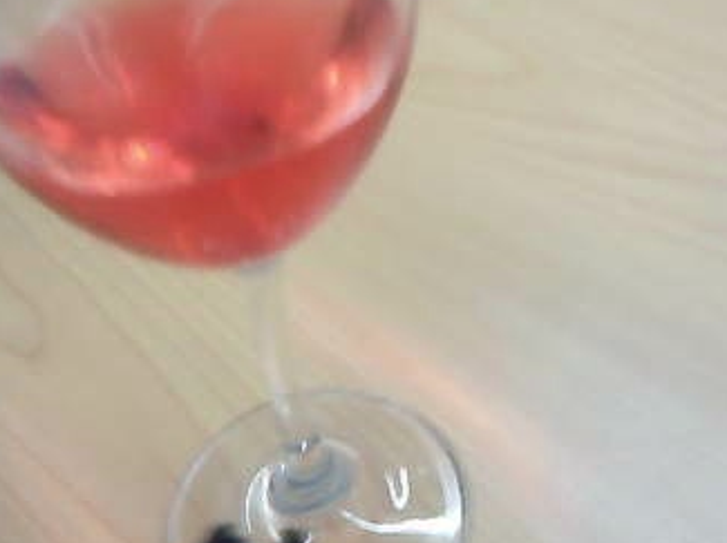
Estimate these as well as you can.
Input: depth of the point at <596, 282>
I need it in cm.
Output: around 30.9 centimetres
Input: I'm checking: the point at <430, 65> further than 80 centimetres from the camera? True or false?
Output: false
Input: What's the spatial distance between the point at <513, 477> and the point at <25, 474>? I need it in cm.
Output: around 13.2 centimetres
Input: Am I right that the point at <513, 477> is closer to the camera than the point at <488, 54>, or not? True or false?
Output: true
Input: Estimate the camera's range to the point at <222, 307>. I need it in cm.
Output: around 32.2 centimetres
